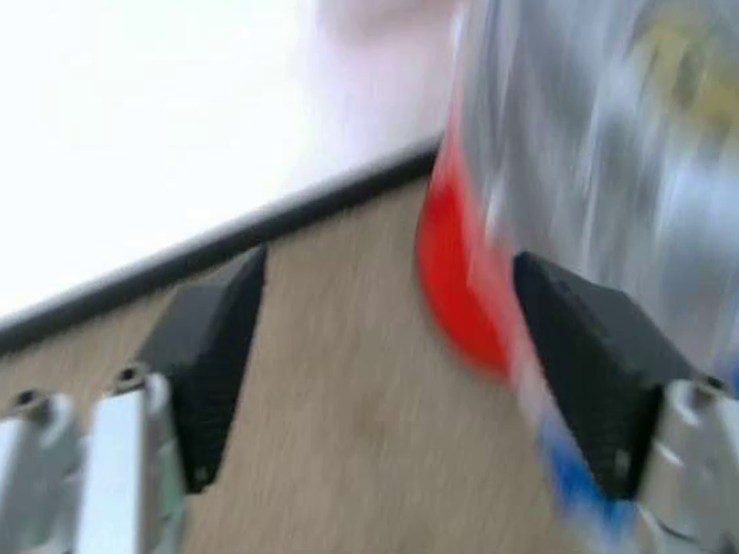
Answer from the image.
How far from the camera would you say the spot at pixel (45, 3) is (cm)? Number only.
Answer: 33.7
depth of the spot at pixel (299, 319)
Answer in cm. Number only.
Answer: 57.7
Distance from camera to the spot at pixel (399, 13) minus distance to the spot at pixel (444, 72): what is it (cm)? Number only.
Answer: -8.6
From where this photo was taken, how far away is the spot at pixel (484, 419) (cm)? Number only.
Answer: 51.9
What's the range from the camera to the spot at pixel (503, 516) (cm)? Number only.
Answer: 47.5
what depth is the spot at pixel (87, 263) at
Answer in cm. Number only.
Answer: 51.1
